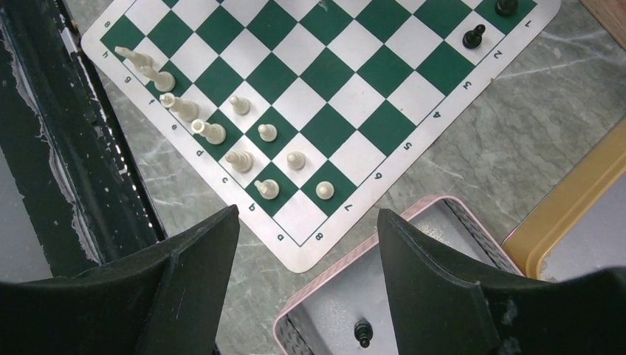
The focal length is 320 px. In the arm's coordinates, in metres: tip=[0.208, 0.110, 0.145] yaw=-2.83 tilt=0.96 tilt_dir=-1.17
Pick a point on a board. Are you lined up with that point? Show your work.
Board: at (355, 72)
Going straight down, the gripper lands at: (333, 209)
Error right in the image ≈ 0.021 m
Error up in the image ≈ 0.124 m
Image right, in the arm's axes = (cos(yaw), sin(yaw)) = (cos(-2.83), sin(-2.83)) = (-0.952, -0.307)
Image up, in the arm's axes = (-sin(yaw), cos(yaw)) = (0.307, -0.952)
Move = error right · image right + error up · image up = 0.021 · (-0.952, -0.307) + 0.124 · (0.307, -0.952) = (0.018, -0.124) m
New position = tip + move = (0.208, 0.110) + (0.018, -0.124) = (0.226, -0.014) m
Length of the move = √(0.018² + (-0.124)²) = 0.125 m
Lined up (within 0.02 m)? 0.125 ≥ 0.02, so no
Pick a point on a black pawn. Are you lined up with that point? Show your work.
Black pawn: at (472, 38)
Going straight down, the gripper lands at: (333, 209)
Error right in the image ≈ 0.122 m
Error up in the image ≈ 0.146 m
Image right, in the arm's axes = (cos(yaw), sin(yaw)) = (cos(-2.83), sin(-2.83)) = (-0.952, -0.307)
Image up, in the arm's axes = (-sin(yaw), cos(yaw)) = (0.307, -0.952)
Move = error right · image right + error up · image up = 0.122 · (-0.952, -0.307) + 0.146 · (0.307, -0.952) = (-0.071, -0.176) m
New position = tip + move = (0.208, 0.110) + (-0.071, -0.176) = (0.137, -0.066) m
Length of the move = √((-0.071)² + (-0.176)²) = 0.190 m
Lined up (within 0.02 m)? 0.190 ≥ 0.02, so no
